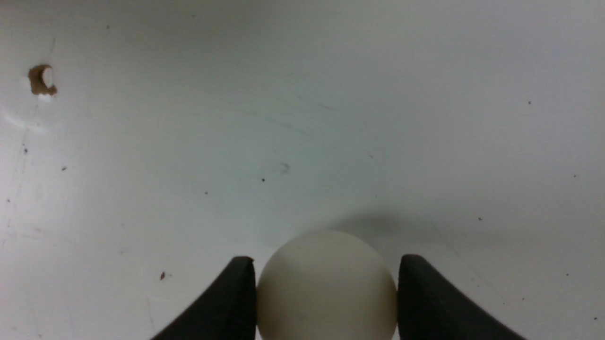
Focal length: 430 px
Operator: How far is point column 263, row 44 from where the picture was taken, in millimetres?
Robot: 139 millimeters
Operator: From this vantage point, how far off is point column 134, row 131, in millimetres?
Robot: 139 millimeters
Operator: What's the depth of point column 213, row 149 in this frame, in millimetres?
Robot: 141 millimeters
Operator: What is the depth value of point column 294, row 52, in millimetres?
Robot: 140 millimeters
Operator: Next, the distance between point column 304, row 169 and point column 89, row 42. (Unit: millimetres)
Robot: 79 millimeters
